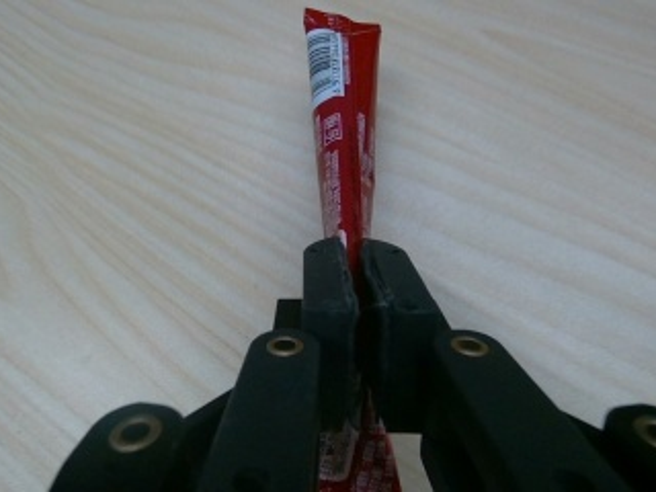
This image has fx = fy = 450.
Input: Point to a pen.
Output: No pen in this image
